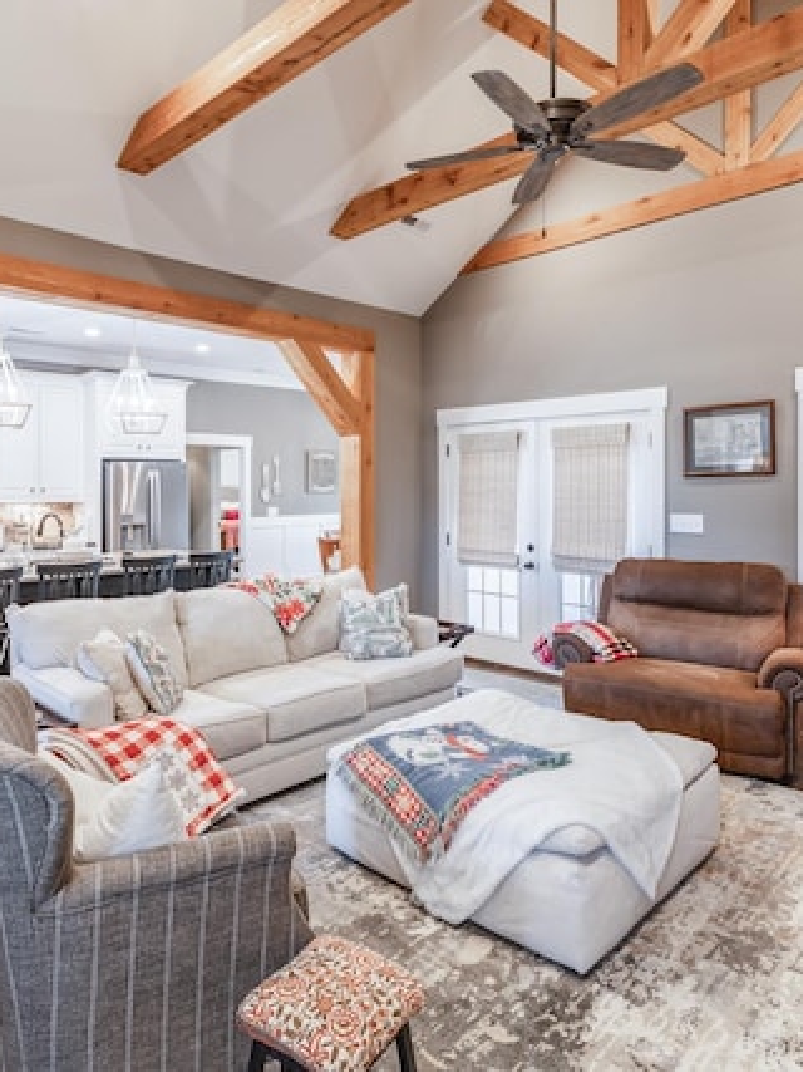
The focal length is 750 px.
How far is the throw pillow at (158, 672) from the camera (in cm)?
348.5
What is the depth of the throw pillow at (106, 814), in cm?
164.3
